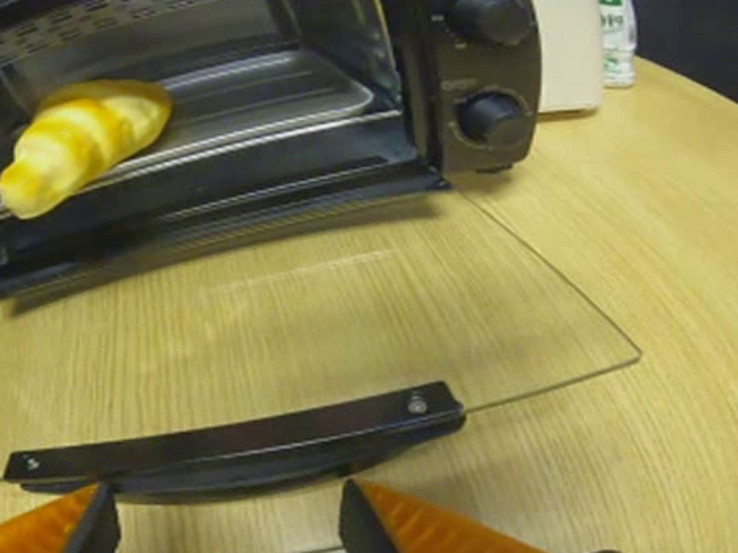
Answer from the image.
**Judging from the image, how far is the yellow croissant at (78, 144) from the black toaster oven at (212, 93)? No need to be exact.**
Roughly 10 centimeters.

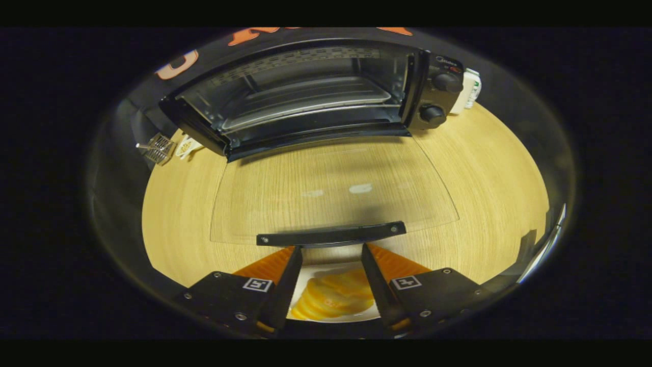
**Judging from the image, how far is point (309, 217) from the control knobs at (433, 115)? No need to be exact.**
Roughly 20 centimeters.

